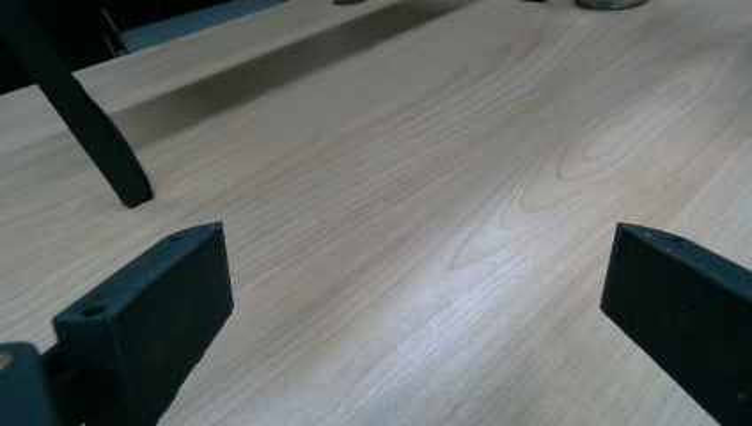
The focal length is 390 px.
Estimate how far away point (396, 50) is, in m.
0.38
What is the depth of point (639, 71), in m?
0.29
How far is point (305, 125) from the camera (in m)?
0.28
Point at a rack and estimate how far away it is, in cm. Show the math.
Pixel: (84, 114)
Edge pixels: (58, 112), (85, 92)
Span in the image = √((85 - 58)² + (112 - 92)²) = 34 px
Real span ≈ 1.6 cm
Distance = focal length × real span / span in the image = 390 × 1.6 / 34 = 18.4 cm
